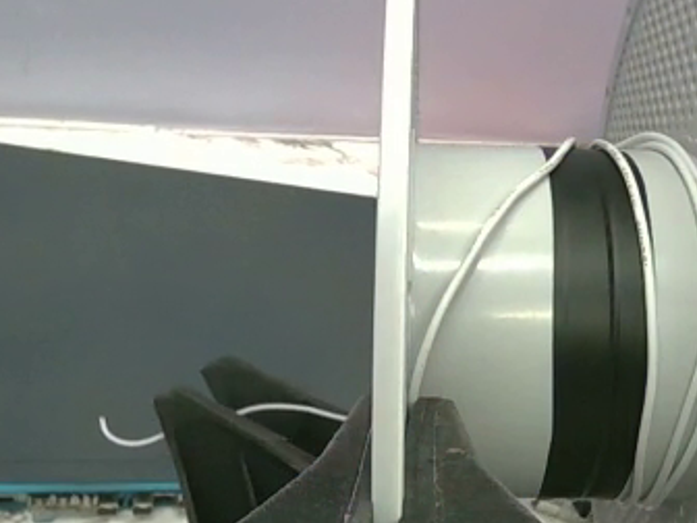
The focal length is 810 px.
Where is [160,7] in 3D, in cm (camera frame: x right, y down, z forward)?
(-15.4, -21.1, 71.3)

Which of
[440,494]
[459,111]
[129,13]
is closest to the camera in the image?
[440,494]

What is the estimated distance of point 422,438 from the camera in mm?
117

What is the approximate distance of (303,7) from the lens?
749 mm

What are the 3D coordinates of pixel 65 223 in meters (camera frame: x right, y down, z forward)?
(-0.219, -0.029, 0.665)

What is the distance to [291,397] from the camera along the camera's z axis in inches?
14.14

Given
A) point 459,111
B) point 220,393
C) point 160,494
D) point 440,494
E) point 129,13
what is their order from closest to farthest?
1. point 440,494
2. point 220,393
3. point 160,494
4. point 129,13
5. point 459,111

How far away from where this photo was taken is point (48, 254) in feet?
2.114

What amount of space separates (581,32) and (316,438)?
0.662 meters

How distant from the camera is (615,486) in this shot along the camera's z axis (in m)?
0.157

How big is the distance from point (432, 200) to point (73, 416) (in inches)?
18.91

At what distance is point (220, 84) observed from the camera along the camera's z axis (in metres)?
0.800

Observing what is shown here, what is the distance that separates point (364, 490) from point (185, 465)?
21.2 centimetres

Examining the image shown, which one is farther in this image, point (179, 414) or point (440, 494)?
point (179, 414)

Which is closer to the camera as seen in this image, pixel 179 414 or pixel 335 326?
pixel 179 414

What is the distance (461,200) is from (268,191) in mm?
605

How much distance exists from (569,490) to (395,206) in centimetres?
9.3

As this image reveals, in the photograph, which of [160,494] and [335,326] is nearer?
[160,494]

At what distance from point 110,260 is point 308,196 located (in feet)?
0.633

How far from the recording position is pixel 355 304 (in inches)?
28.12

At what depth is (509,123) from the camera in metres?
0.970

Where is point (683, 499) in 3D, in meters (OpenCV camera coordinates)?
(0.066, 0.047, 0.152)

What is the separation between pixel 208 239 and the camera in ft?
2.303
